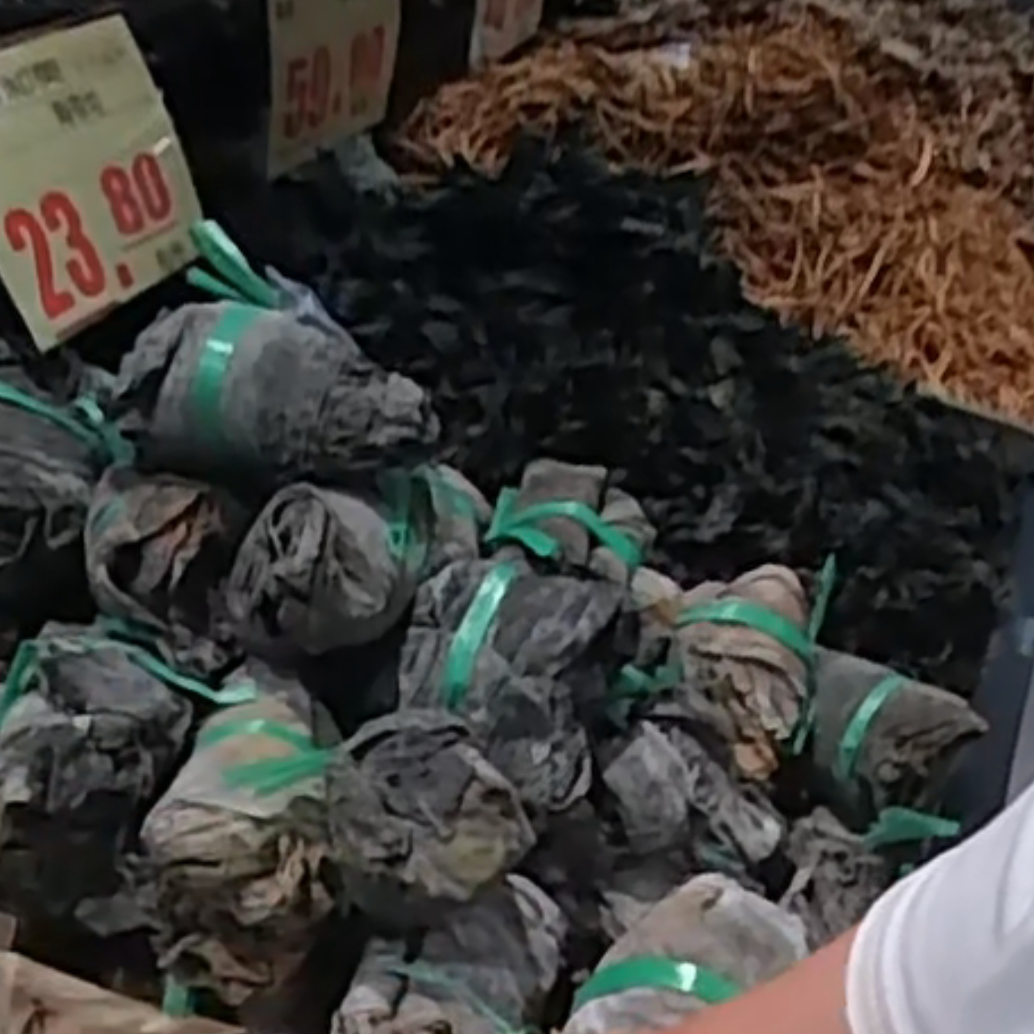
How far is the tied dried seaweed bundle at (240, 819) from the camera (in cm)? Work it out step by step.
Edges: (242, 671), (234, 1012)
True span ≈ 14.4 cm
Span in the image = sqrt((242 - 234)^2 + (1012 - 671)^2) = 341 px
Focal length ≈ 1490 px
Depth = focal length * true span / span in the image = 1490 * 14.4 / 341 = 62.9 cm
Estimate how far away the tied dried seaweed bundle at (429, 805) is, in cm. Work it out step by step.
Edges: (355, 734), (472, 899)
True span ≈ 8.0 cm
Span in the image = sqrt((472 - 355)^2 + (899 - 734)^2) = 202 px
Depth = focal length * true span / span in the image = 1490 * 8.0 / 202 = 59.0 cm
